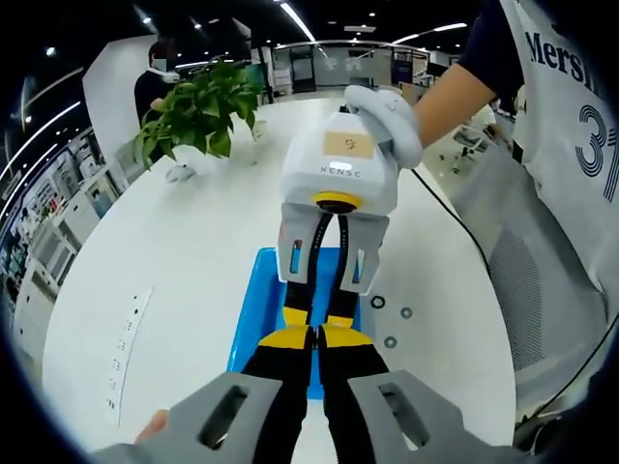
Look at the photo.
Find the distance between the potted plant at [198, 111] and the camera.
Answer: In this image, the depth of the potted plant at [198, 111] is roughly 35.2 cm.
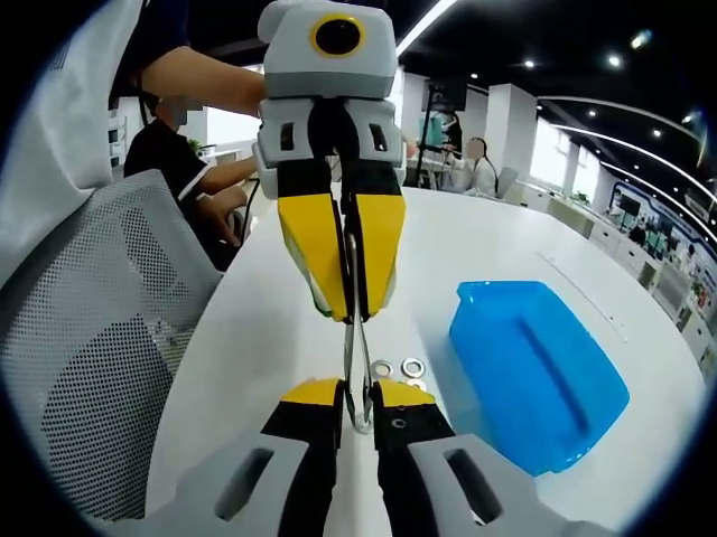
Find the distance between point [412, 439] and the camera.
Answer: In this image, the depth of point [412, 439] is roughly 6.1 cm.
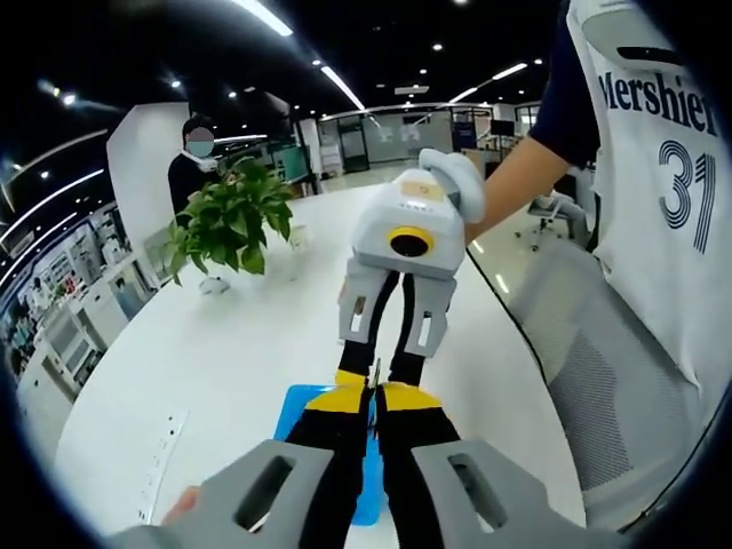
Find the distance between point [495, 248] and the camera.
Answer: In this image, the depth of point [495, 248] is roughly 226.0 cm.
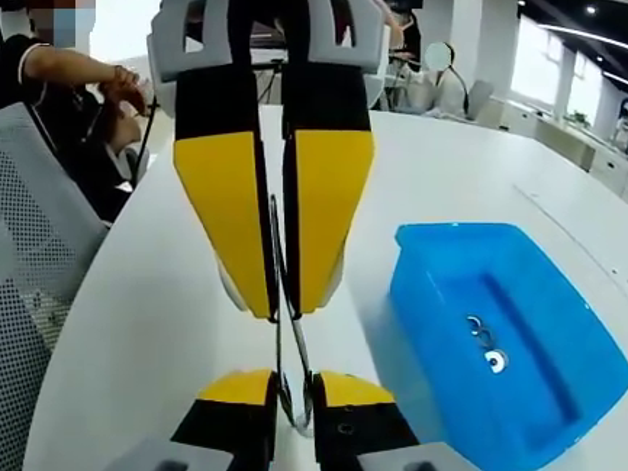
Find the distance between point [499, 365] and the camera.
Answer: In this image, the depth of point [499, 365] is roughly 16.1 cm.
